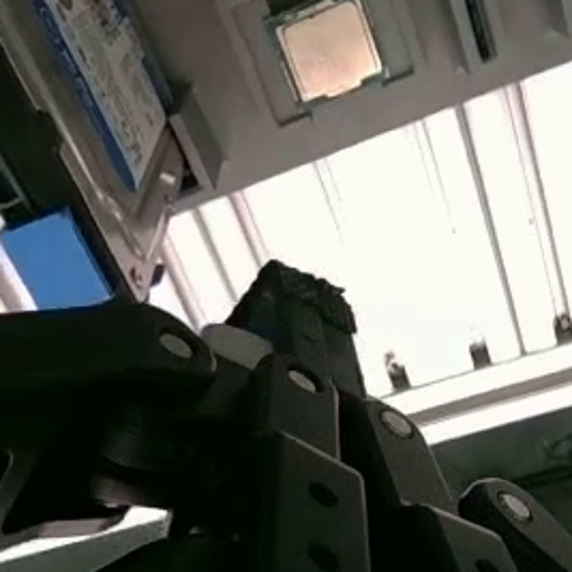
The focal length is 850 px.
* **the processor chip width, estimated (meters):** 0.03
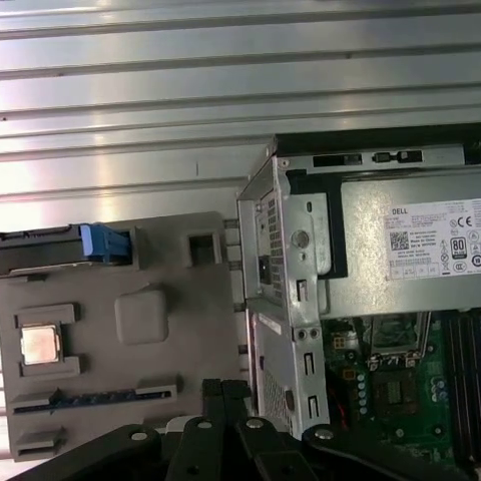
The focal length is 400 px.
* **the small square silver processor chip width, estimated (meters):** 0.03
